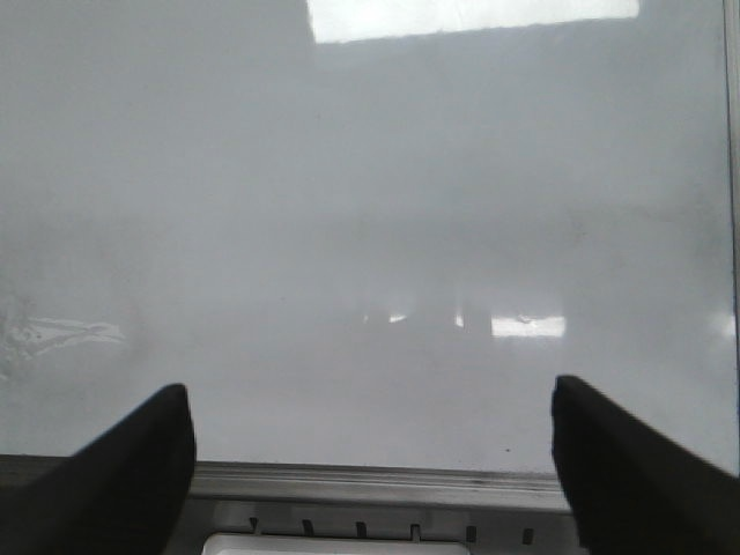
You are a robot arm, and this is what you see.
* **the rail at (x=382, y=481) depth:** 306mm
* **the whiteboard at (x=346, y=174) depth estimate:** 313mm
* **camera-to-spot at pixel (x=547, y=118) distance:** 302mm
* **measured distance the whiteboard at (x=346, y=174) to the rail at (x=382, y=481):** 168mm
